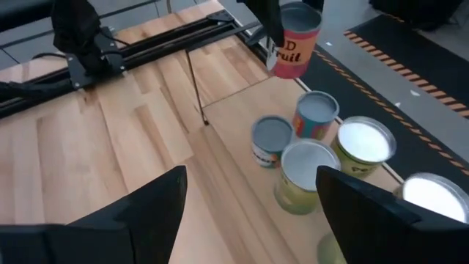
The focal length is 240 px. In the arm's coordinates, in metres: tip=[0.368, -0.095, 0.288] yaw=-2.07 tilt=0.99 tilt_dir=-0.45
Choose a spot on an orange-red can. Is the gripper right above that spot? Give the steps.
Orange-red can: at (294, 48)
Going straight down, the gripper lands: below the picture
Gap right in the picture ~ 0.063 m
Gap up in the picture ~ 0.228 m
Picture right, in the arm's axes = (cos(yaw), sin(yaw)) = (cos(-2.07), sin(-2.07)) = (-0.479, -0.878)
Picture up, in the arm's axes = (-sin(yaw), cos(yaw)) = (0.878, -0.479)
Move = gap right * picture right + gap up * picture up = 0.063 * (-0.479, -0.878) + 0.228 * (0.878, -0.479) = (0.170, -0.165) m
New position = tip + move = (0.368, -0.095) + (0.170, -0.165) = (0.538, -0.260) m
Distance to move = sqrt(0.170**2 + (-0.165)**2) = 0.237 m
Lined up (within 0.02 m)? 0.237 >= 0.02, so no
